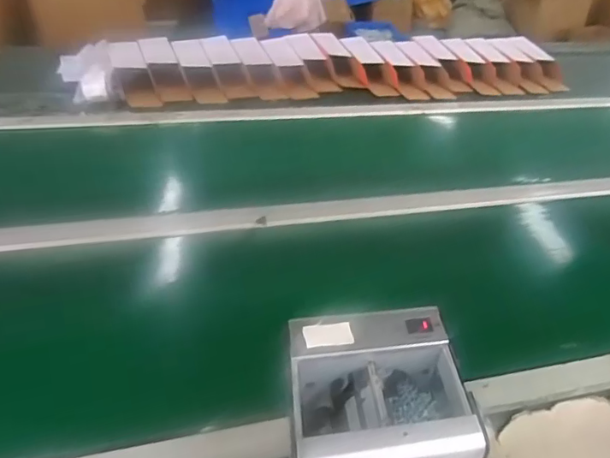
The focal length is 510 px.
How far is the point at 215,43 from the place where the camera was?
117.2 centimetres

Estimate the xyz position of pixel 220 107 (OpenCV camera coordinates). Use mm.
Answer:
(-167, -253, 1090)

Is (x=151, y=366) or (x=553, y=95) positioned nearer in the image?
(x=553, y=95)

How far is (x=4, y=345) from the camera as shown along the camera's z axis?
43.79 inches

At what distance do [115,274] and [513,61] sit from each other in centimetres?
107.5

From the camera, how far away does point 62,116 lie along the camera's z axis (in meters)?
0.986

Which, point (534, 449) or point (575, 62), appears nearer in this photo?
point (534, 449)

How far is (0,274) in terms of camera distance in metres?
1.128

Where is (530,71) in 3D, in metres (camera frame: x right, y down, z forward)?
(0.547, -0.383, 1.159)

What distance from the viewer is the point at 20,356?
1131 millimetres

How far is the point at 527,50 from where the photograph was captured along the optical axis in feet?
3.976

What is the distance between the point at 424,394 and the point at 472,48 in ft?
3.451

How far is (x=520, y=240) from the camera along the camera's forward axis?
82.2 cm

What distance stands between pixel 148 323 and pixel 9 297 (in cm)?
29.7

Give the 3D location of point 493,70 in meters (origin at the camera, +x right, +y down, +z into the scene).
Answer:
(0.447, -0.376, 1.144)

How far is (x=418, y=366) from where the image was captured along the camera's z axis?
0.399 metres

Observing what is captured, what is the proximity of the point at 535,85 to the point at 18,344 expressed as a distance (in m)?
1.243

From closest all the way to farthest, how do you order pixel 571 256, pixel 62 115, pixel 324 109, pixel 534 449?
pixel 534 449
pixel 571 256
pixel 62 115
pixel 324 109

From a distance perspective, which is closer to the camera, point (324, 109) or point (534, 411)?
point (534, 411)

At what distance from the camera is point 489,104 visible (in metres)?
1.111

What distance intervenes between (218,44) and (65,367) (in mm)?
750

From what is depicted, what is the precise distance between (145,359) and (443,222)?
81.2 centimetres

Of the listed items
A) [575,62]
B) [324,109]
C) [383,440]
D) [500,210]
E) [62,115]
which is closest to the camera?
[383,440]
